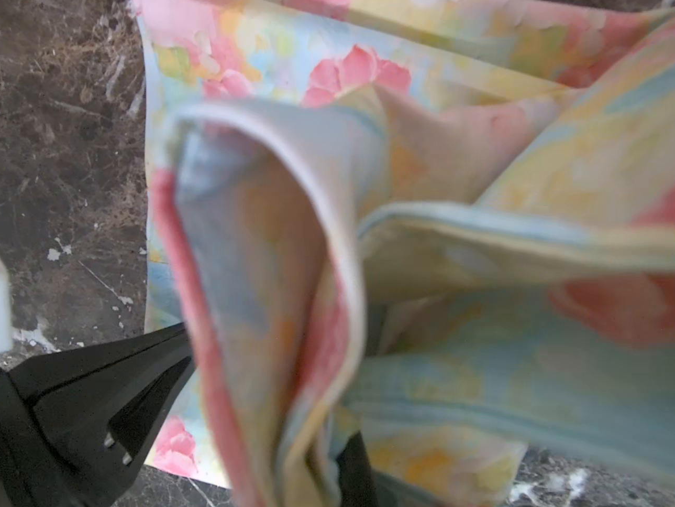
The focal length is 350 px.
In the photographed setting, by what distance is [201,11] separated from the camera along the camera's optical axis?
157 mm

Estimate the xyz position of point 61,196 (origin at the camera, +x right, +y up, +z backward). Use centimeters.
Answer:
(-16.8, 3.2, -20.8)

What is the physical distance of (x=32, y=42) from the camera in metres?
0.189

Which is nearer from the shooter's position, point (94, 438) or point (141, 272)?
point (94, 438)

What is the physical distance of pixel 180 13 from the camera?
160 mm

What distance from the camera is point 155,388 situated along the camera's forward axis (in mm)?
182

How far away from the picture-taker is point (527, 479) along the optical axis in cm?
18.6

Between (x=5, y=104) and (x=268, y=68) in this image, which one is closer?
(x=268, y=68)

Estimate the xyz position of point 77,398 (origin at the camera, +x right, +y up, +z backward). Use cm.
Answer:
(-10.6, -5.5, -14.1)

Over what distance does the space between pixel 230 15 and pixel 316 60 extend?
0.043 metres

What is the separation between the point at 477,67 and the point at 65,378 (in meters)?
0.207

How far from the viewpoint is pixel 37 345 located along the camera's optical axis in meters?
0.239

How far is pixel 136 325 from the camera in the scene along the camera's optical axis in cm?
21.7

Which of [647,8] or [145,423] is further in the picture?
[145,423]

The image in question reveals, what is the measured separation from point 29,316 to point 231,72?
211 mm

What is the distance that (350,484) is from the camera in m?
0.074

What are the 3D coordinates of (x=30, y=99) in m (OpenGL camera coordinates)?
(-0.178, 0.083, -0.197)

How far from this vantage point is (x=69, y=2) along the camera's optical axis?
0.180m

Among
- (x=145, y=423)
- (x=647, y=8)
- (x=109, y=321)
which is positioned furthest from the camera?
(x=109, y=321)

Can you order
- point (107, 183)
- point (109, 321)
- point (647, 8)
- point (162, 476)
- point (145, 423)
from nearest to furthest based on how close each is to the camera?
point (647, 8) < point (145, 423) < point (107, 183) < point (109, 321) < point (162, 476)

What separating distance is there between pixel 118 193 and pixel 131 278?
4.8cm

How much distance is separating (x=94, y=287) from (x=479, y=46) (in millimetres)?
243

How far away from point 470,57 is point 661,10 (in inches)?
2.69
